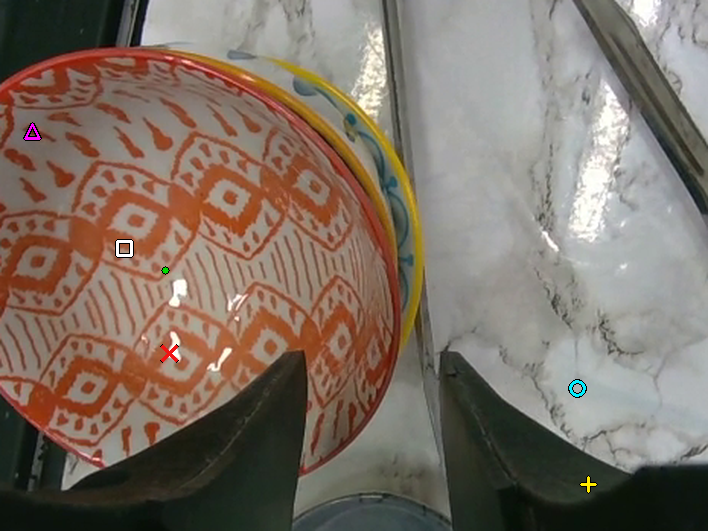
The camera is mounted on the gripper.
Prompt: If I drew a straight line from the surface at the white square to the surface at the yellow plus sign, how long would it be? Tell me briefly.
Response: ~0.16 m

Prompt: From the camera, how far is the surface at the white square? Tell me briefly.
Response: 0.19 m.

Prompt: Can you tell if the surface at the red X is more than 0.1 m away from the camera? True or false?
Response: True

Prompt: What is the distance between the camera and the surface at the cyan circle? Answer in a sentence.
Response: It's roughly 0.21 m from the lens.

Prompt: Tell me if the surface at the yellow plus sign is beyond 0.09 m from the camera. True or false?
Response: False

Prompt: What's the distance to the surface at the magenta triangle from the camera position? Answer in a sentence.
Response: That's 0.15 m.

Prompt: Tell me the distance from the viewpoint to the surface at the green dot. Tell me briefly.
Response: 0.19 m.

